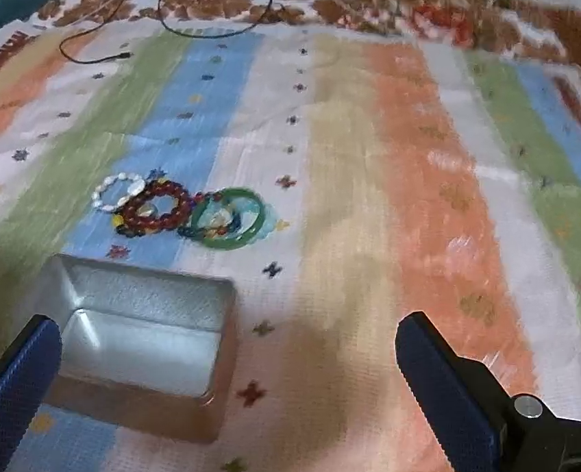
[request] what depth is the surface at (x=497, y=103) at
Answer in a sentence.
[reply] It's 24.3 inches away.
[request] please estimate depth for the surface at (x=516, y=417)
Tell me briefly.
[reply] Looks like 2.8 inches.
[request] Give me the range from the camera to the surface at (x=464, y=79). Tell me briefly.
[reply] About 26.1 inches from the camera.
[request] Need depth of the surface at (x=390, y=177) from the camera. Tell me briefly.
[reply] About 18.0 inches from the camera.
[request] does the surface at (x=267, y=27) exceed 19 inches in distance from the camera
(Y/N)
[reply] Y
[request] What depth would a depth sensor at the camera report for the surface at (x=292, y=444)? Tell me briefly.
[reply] Estimated at 10.0 inches.
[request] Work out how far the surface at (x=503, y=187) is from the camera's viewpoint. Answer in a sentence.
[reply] It's about 18.3 inches away.
